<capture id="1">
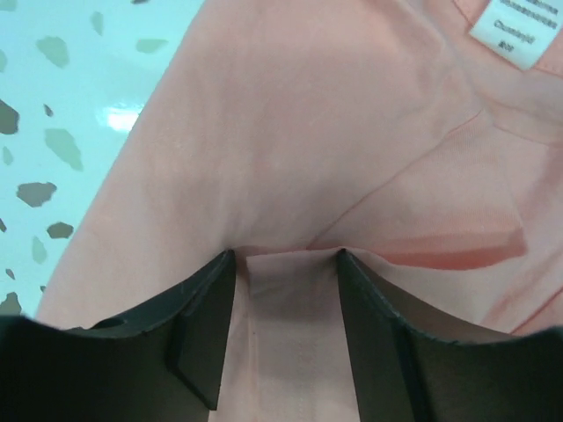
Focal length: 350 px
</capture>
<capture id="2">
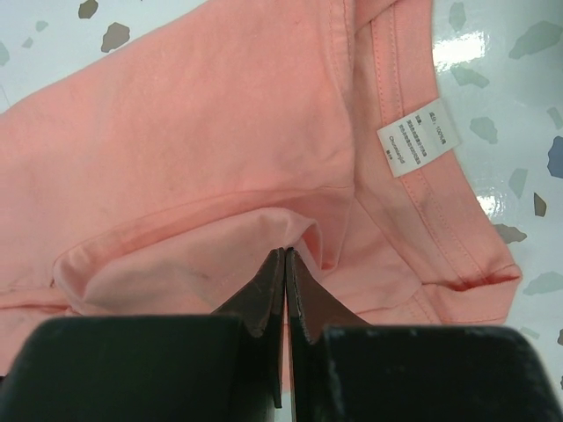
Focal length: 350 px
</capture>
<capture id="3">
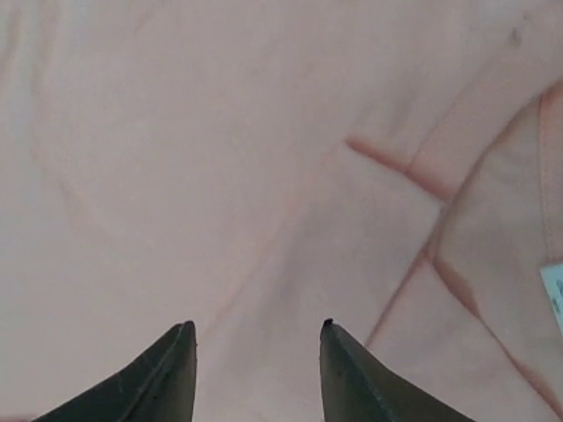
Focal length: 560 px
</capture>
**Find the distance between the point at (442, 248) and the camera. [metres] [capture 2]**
0.185m

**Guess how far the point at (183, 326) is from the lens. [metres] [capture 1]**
0.074m

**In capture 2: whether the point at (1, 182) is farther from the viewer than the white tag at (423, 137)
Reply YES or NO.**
YES

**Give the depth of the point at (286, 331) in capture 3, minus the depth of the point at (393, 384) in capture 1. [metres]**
0.172m

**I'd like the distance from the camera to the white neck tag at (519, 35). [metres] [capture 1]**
0.124m

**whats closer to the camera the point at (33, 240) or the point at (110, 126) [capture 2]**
the point at (110, 126)

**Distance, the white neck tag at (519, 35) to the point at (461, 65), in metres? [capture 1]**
0.021m

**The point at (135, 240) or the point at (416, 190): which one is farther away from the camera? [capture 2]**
the point at (135, 240)

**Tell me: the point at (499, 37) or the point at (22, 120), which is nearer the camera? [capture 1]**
the point at (499, 37)

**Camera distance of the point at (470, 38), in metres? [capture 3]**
0.193m

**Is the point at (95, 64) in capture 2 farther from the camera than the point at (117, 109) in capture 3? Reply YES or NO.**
NO

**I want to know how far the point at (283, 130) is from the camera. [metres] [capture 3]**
0.227m

